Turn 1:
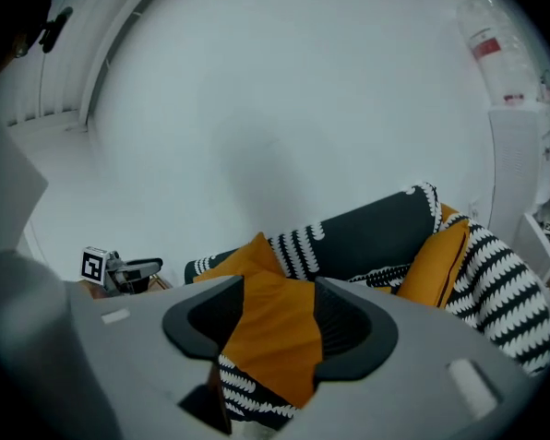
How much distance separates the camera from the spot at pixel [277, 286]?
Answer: Approximately 43.8 centimetres.
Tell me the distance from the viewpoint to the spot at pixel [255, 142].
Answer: That's 49.5 centimetres.
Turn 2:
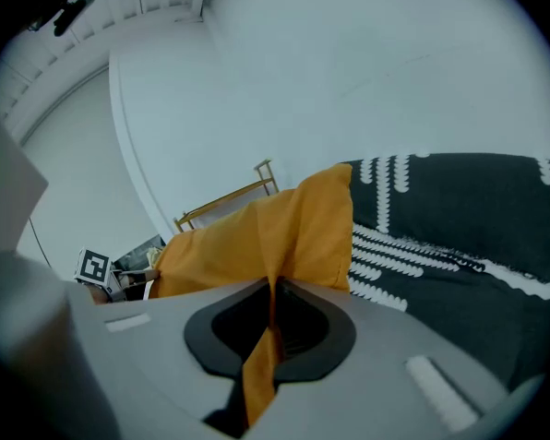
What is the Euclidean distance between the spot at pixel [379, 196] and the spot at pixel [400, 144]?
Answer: About 19.9 centimetres, straight-line.
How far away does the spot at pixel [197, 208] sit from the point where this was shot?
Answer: Around 95.8 centimetres.
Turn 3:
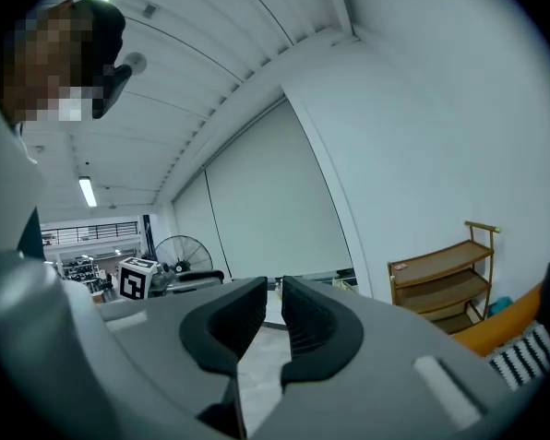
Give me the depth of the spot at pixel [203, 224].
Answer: Maybe 235.3 centimetres.
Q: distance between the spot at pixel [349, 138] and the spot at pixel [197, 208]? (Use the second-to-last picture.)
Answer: ~103.7 centimetres
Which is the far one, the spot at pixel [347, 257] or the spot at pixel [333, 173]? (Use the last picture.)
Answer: The spot at pixel [347, 257], by depth.
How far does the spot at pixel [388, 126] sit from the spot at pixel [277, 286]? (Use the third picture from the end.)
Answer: Roughly 66.7 centimetres in a straight line.
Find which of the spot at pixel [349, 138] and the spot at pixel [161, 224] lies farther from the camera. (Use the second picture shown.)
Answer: The spot at pixel [161, 224] is farther.
